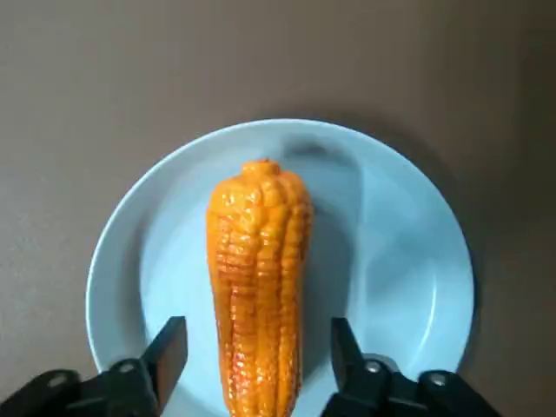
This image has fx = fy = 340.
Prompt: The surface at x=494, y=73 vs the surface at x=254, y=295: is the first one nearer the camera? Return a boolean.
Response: false

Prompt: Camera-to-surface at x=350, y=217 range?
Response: 6.8 inches

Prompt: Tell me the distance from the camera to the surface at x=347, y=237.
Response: 6.9 inches

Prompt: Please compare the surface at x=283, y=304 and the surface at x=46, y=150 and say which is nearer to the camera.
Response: the surface at x=283, y=304

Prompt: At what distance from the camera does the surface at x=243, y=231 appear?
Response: 5.0 inches

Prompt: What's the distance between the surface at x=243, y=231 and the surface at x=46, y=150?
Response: 4.3 inches

